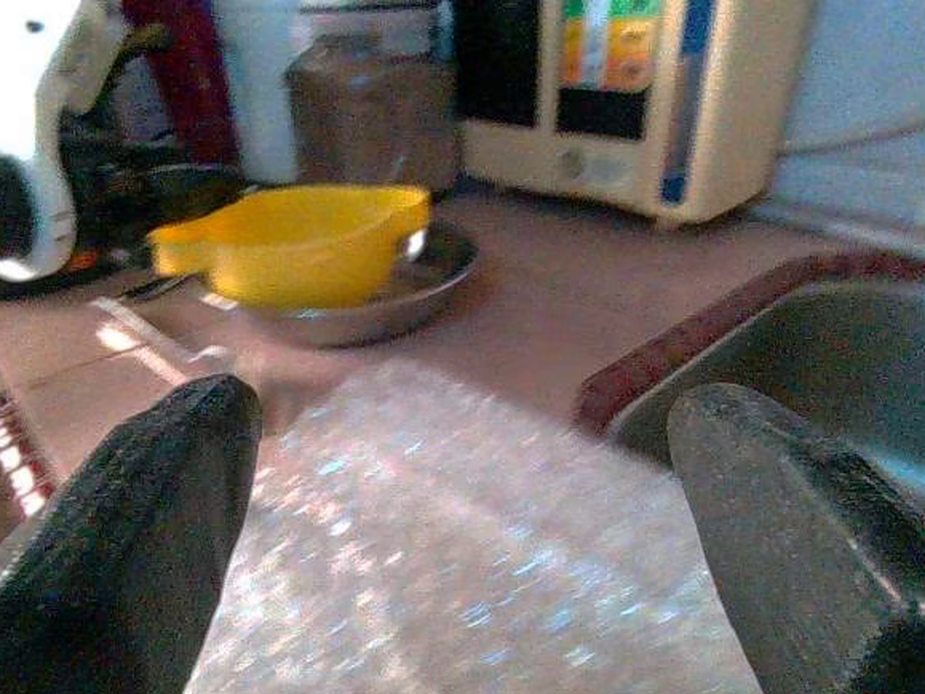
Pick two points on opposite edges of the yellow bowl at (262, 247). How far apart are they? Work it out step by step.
Real size ~ 12.2 cm
Endpoints: (152, 247), (396, 247)
Size in pixels = 396 - 152 = 244 px
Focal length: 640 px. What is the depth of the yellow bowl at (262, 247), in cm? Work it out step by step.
Depth = focal length * real size / size in pixels = 640 * 12.2 / 244 = 32.0 cm
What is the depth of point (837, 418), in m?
0.439
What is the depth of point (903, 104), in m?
0.445
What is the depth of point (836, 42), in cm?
46.2
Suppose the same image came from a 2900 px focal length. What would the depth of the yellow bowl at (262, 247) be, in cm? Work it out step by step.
Depth = focal length * real size / size in pixels = 2900 * 12.2 / 244 = 145.0 cm
